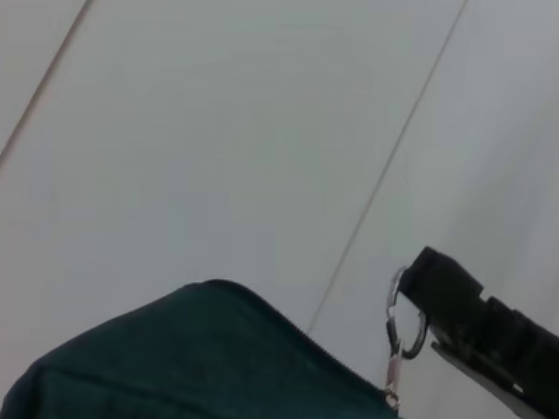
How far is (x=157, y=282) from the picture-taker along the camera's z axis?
56.8 cm

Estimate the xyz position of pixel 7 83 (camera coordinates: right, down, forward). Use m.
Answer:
(-0.139, -0.064, 0.438)

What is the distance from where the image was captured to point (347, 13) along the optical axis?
63.5cm

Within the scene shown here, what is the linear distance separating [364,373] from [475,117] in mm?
269

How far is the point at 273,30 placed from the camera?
0.58 metres

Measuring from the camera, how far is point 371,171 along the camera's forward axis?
2.390ft

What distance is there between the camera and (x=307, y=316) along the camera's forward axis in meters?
0.72

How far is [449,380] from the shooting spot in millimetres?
990

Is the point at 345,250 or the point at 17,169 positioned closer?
the point at 17,169

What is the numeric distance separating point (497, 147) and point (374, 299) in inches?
8.92

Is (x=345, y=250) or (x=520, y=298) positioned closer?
(x=345, y=250)

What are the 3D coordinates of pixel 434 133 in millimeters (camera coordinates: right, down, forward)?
(142, -70, 790)

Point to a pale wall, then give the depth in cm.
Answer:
(250,43), 56.4 cm

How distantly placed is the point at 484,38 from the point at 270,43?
307mm

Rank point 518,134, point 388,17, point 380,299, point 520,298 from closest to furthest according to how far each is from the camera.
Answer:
point 388,17
point 380,299
point 518,134
point 520,298

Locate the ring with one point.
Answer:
(404, 328)

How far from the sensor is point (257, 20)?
56.2cm

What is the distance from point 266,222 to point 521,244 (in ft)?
1.62

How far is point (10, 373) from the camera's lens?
1.642 ft
